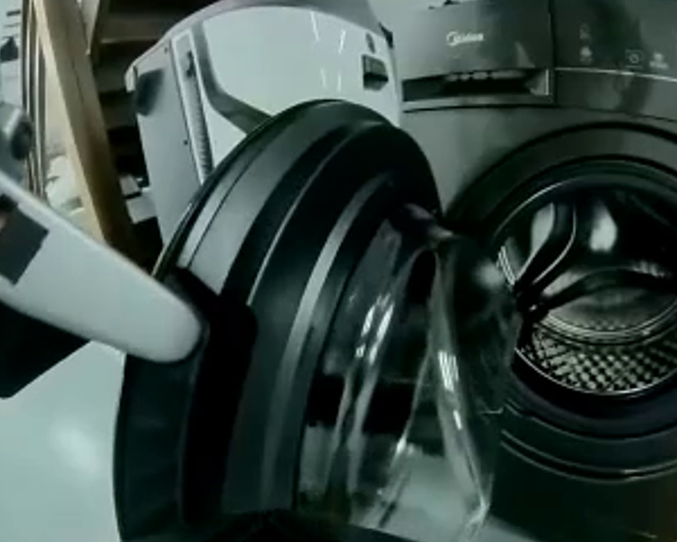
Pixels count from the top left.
sensor-to-spot at pixel [409, 132] distance ... 0.487m.
depth margin the spot at pixel [64, 197] over the spot at pixel [93, 102] ... 0.323m.
front-most of the spot at pixel [66, 91], the spot at pixel [181, 245] ... The spot at pixel [181, 245].
closer to camera (the spot at pixel [190, 159] vs the spot at pixel [125, 62]) ... The spot at pixel [190, 159].
true distance the spot at pixel [66, 91] to the spot at pixel [409, 132] ... 1.403m.
real distance the spot at pixel [93, 102] to the spot at pixel [125, 62] ... 0.338m.
